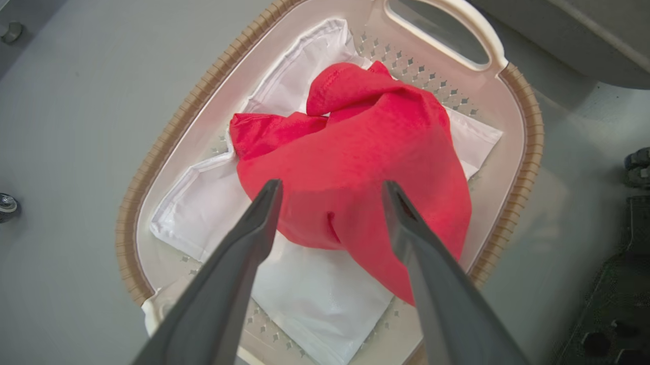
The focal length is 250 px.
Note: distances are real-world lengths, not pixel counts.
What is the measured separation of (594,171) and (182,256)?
1.726 feet

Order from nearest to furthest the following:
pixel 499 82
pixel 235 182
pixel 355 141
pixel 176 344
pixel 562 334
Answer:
1. pixel 176 344
2. pixel 355 141
3. pixel 499 82
4. pixel 235 182
5. pixel 562 334

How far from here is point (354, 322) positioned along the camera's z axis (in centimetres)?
21.4

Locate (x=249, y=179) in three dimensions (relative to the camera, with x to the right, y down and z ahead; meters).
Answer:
(-0.061, 0.004, 0.198)

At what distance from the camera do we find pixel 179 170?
19.2 cm

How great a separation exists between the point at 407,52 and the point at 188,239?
255mm

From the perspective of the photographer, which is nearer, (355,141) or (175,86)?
(355,141)

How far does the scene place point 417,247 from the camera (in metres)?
0.073

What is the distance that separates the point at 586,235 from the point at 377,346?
0.350 metres

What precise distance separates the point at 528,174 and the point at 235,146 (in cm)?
22.9

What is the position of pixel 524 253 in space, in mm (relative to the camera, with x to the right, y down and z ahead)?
(265, 108, 321)

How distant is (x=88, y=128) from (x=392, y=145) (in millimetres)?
411

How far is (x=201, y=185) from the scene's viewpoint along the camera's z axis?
213 mm

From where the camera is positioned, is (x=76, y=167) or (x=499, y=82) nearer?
(x=499, y=82)

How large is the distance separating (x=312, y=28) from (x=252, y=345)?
27.0cm

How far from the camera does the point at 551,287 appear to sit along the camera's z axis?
0.316 metres

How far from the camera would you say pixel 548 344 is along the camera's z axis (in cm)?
30.2

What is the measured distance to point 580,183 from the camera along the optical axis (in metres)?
0.333

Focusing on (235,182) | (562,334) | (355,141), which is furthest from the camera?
(562,334)

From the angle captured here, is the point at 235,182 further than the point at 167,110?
No

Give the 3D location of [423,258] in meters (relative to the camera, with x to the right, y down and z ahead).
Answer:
(0.028, 0.024, 0.070)

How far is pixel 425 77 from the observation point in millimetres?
236

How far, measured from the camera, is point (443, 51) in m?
0.205
